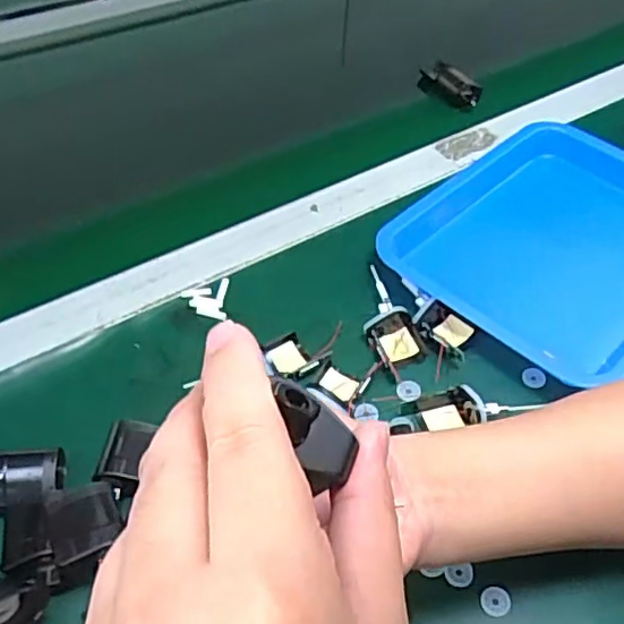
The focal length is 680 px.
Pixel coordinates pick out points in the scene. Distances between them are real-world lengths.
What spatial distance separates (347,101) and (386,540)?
1.108 metres

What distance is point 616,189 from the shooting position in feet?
2.117

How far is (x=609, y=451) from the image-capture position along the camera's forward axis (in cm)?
34.4

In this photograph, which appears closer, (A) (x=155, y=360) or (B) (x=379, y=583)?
(B) (x=379, y=583)

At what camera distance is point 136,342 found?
20.13 inches

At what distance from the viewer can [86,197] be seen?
1.084 metres

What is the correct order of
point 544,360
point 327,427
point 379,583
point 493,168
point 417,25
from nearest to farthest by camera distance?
point 379,583, point 327,427, point 544,360, point 493,168, point 417,25

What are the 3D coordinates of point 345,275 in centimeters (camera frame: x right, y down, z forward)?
(2.8, -2.9, 56.1)

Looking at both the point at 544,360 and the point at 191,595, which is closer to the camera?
the point at 191,595

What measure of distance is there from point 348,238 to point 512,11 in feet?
3.405

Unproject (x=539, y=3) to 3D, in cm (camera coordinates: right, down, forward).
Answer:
(47.2, -63.6, 141.8)

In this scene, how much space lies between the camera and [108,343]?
50.7 centimetres

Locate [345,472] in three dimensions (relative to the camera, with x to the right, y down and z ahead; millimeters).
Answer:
(10, 45, 189)

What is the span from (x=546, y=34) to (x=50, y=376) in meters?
1.417

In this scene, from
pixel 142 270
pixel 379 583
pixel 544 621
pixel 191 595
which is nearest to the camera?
pixel 191 595

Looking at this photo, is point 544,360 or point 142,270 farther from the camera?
point 142,270

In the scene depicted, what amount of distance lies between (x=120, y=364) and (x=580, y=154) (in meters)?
0.475

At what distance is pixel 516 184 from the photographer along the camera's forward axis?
0.651 metres

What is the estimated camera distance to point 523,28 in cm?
146.7

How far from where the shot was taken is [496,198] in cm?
64.1

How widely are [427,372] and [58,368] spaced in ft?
0.866

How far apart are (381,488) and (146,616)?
0.079 metres

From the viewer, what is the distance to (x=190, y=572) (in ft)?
0.449
